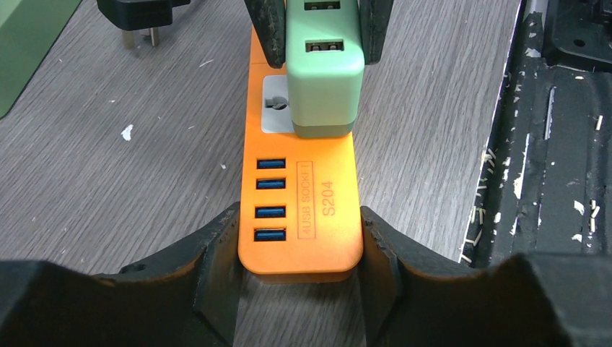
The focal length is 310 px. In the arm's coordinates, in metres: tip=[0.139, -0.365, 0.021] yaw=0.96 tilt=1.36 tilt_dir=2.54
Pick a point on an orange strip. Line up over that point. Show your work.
Orange strip: at (299, 210)
Where the gripper would land: (300, 212)
Offset right in the image ≈ 0.001 m
Offset up in the image ≈ -0.008 m
Image right, in the arm's axes = (cos(yaw), sin(yaw)) = (cos(0.96), sin(0.96)) = (0.574, 0.819)
Image up, in the arm's axes = (-sin(yaw), cos(yaw)) = (-0.819, 0.574)
Move = offset right × image right + offset up × image up = 0.001 × (0.574, 0.819) + (-0.008) × (-0.819, 0.574) = (0.007, -0.004) m
Goal = tip + move = (0.139, -0.365) + (0.007, -0.004) = (0.146, -0.369) m
Distance to move = √(0.007² + (-0.004)²) = 0.008 m
Lined up before moving (within 0.02 m)? 0.008 < 0.02, so yes
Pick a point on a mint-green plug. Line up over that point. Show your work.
Mint-green plug: at (325, 79)
Where the gripper would land: (300, 212)
Offset right in the image ≈ 0.011 m
Offset up in the image ≈ 0.022 m
Image right, in the arm's axes = (cos(yaw), sin(yaw)) = (cos(0.96), sin(0.96)) = (0.574, 0.819)
Image up, in the arm's axes = (-sin(yaw), cos(yaw)) = (-0.819, 0.574)
Move = offset right × image right + offset up × image up = 0.011 × (0.574, 0.819) + 0.022 × (-0.819, 0.574) = (-0.012, 0.022) m
Goal = tip + move = (0.139, -0.365) + (-0.012, 0.022) = (0.127, -0.343) m
Distance to move = √((-0.012)² + 0.022²) = 0.025 m
Lined up before moving (within 0.02 m)? 0.025 ≥ 0.02, so no
